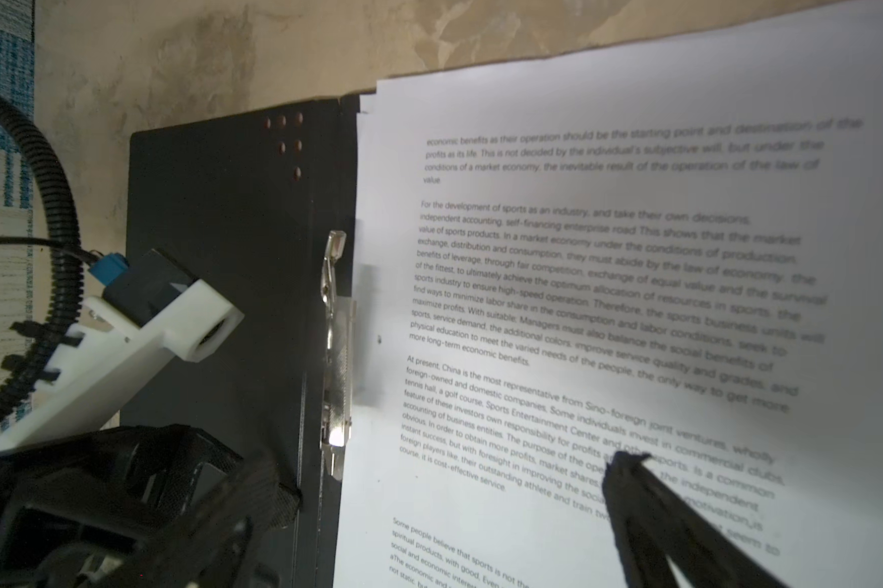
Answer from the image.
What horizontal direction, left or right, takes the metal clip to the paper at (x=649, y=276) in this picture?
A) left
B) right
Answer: B) right
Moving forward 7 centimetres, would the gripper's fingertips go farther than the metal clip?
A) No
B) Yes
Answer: A) No
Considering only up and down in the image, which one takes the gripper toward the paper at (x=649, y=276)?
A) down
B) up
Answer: B) up
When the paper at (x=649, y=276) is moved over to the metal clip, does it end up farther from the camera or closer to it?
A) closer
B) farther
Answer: B) farther
